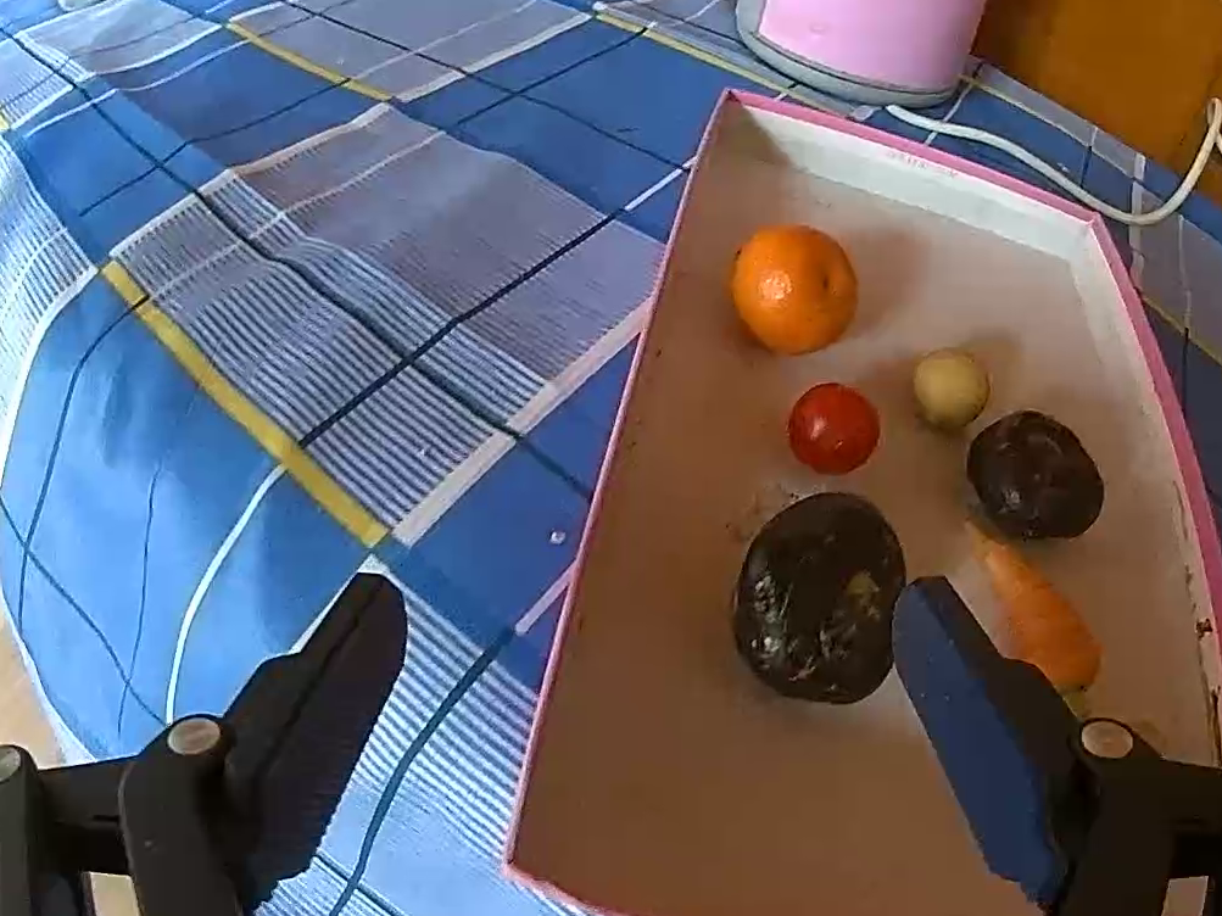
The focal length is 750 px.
<question>Which half of the picture (left or right) would you mask so that the carrot stays visible?
[A] left
[B] right</question>
<answer>A</answer>
<question>Making a two-panel strip of the carrot and the small red fruit near (835,429) arranged as they are in the photo, which panel goes on the right, the small red fruit near (835,429) or the carrot?
[A] the small red fruit
[B] the carrot</question>
<answer>B</answer>
<question>Once the picture is rotated 180 degrees, which would have the larger top-origin y pixel value, the carrot or the small red fruit near (835,429)?
[A] the small red fruit
[B] the carrot</question>
<answer>A</answer>
<question>Would the centre of the photo get closer to the small red fruit near (835,429) if the small red fruit near (835,429) were nudged slightly rightward?
[A] yes
[B] no</question>
<answer>B</answer>
<question>Rotate the picture 90 degrees clockwise: which edge, bottom or top, is the pale round fruit near (950,387) now closer to?
[A] bottom
[B] top</question>
<answer>A</answer>
